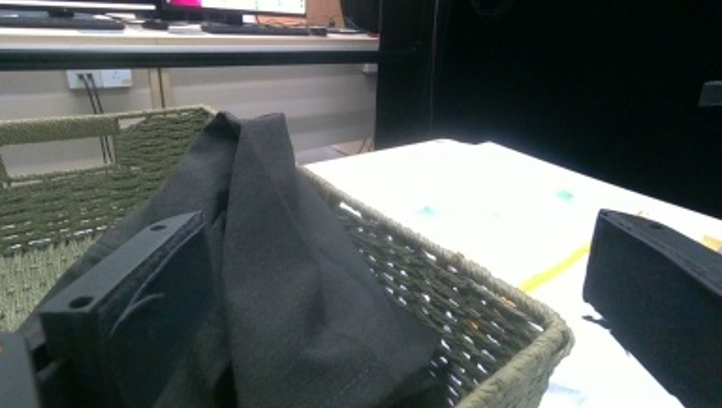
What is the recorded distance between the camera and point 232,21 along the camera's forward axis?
1.755m

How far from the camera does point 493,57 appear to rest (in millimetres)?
1306

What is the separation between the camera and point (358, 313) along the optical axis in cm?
18.4

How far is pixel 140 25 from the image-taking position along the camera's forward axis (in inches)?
58.61

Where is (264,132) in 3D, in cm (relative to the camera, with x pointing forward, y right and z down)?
(21.7, -5.2, -3.8)

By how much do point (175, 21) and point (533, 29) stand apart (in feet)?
4.469

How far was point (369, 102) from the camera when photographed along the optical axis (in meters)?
1.855

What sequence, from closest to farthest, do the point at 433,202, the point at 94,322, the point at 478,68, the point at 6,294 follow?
the point at 94,322, the point at 6,294, the point at 433,202, the point at 478,68

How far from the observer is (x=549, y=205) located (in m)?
0.538

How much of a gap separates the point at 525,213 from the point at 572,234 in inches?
2.37

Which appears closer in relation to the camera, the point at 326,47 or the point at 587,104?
the point at 587,104

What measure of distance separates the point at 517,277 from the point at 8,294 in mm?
425

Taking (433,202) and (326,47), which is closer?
(433,202)

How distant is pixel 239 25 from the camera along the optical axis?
1706 mm

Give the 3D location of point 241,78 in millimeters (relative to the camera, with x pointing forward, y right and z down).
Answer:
(1514, -446, -471)

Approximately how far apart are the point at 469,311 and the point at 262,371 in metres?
0.097

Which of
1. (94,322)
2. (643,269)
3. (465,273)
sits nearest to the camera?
(94,322)

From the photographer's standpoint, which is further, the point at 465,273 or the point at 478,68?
the point at 478,68

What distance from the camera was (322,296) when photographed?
0.184 metres

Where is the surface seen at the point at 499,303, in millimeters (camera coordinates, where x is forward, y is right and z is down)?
(179, 60, 44)

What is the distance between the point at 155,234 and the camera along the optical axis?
0.077 metres

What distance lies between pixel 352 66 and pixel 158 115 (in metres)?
1.442

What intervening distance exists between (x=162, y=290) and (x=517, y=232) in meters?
0.455
